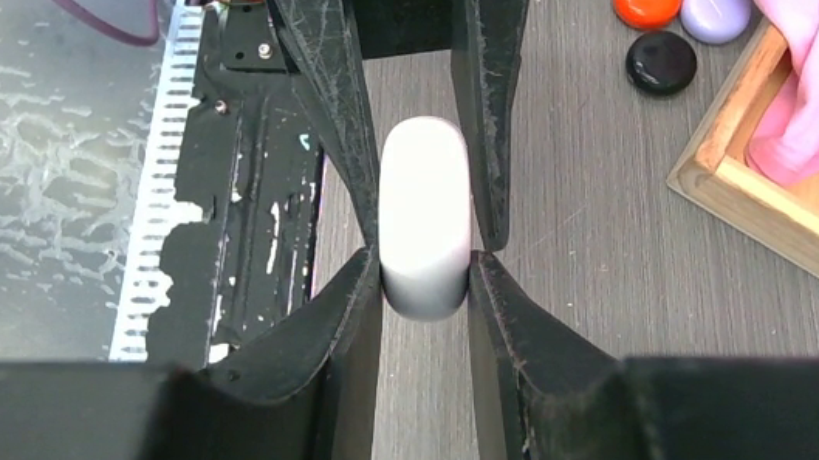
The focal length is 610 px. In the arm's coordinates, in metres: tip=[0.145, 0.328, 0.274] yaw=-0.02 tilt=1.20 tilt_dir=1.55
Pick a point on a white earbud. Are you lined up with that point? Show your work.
White earbud: pixel (423, 202)
Spot straight below the gripper: (425, 262)
Error right in the picture ≈ 0.000 m
Error up in the picture ≈ 0.008 m
Picture right, in the arm's axes = (cos(yaw), sin(yaw)) = (cos(-0.02), sin(-0.02)) = (1.000, -0.020)
Picture up, in the arm's axes = (-sin(yaw), cos(yaw)) = (0.020, 1.000)
Move = error right × picture right + error up × picture up = 0.000 × (1.000, -0.020) + 0.008 × (0.020, 1.000) = (0.000, 0.008) m
Target = tip + move = (0.145, 0.328) + (0.000, 0.008) = (0.145, 0.336) m
Length of the move = √(0.000² + 0.008²) = 0.008 m
Lined up (within 0.02 m)? 0.008 < 0.02, so yes
